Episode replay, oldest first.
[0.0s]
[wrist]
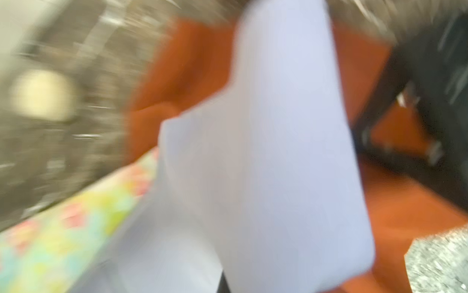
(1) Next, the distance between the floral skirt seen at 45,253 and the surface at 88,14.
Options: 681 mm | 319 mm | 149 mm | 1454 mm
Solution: 319 mm
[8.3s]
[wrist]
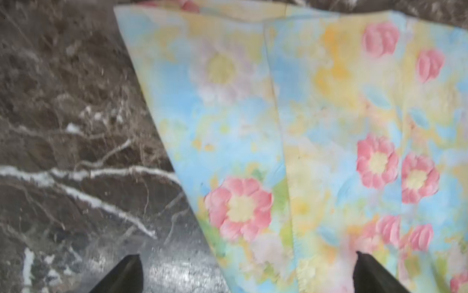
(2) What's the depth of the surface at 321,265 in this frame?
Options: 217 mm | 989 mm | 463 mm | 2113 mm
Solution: 217 mm
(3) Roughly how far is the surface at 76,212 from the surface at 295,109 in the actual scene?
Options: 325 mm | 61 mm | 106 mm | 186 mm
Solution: 186 mm
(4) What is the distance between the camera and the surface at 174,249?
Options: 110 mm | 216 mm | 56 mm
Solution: 216 mm
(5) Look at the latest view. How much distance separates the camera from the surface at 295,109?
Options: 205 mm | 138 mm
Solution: 205 mm
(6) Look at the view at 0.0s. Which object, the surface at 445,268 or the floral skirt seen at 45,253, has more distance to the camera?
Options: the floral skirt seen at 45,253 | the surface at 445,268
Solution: the floral skirt seen at 45,253
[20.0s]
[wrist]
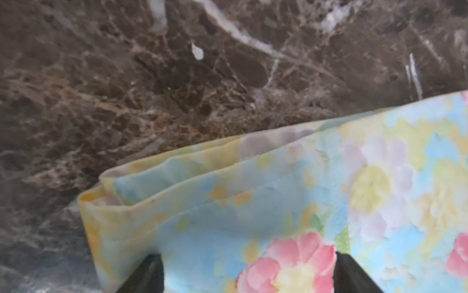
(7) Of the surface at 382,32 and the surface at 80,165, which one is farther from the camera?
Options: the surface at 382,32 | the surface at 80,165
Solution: the surface at 382,32
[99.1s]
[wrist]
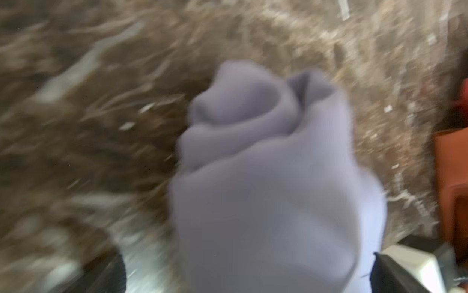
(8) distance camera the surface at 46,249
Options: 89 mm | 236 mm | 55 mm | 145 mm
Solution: 89 mm
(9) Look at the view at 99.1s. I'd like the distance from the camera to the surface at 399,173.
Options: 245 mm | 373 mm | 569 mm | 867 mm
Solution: 245 mm
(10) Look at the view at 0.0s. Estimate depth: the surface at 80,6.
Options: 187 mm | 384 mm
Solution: 384 mm
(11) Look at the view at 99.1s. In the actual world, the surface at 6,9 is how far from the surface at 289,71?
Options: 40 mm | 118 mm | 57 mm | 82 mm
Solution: 118 mm
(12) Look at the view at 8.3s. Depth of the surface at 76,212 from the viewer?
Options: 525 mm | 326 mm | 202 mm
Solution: 202 mm
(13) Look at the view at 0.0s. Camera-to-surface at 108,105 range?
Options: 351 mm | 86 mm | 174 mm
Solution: 351 mm
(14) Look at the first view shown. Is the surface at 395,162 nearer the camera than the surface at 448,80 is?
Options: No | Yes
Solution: No
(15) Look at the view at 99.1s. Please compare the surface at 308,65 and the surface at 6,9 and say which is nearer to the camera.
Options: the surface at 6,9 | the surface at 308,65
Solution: the surface at 6,9
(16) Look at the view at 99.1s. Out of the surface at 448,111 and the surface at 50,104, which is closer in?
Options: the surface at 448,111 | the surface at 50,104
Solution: the surface at 50,104
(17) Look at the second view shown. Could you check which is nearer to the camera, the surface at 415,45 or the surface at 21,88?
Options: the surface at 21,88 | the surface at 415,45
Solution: the surface at 21,88
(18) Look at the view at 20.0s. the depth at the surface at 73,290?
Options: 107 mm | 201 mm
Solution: 107 mm
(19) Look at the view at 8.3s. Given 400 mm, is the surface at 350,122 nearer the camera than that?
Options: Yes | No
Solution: Yes
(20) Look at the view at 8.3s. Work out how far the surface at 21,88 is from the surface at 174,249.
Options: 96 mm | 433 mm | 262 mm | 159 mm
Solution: 159 mm
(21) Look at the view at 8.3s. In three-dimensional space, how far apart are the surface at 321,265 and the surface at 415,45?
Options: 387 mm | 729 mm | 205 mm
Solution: 205 mm
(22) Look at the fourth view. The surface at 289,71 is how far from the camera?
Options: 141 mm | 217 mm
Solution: 141 mm
